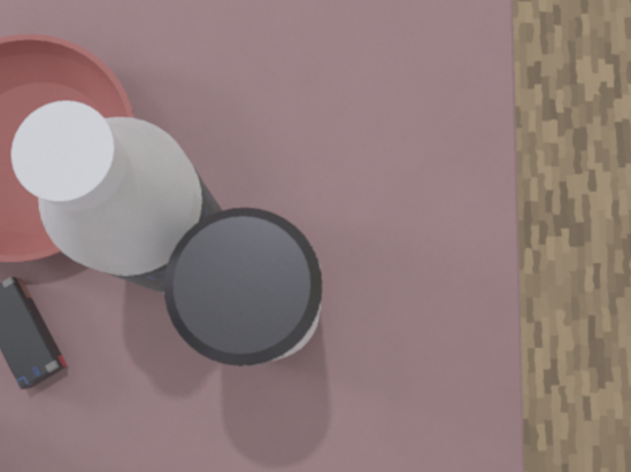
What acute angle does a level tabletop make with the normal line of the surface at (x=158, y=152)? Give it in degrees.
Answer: 25 degrees
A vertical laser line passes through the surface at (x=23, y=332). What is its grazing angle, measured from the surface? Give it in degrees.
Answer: 90 degrees
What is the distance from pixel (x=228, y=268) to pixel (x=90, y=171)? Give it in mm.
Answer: 54 mm
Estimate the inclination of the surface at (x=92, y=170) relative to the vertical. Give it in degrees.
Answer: 90 degrees
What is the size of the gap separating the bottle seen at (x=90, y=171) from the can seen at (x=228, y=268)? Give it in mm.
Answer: 5 mm
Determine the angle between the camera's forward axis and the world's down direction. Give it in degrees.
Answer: 10 degrees
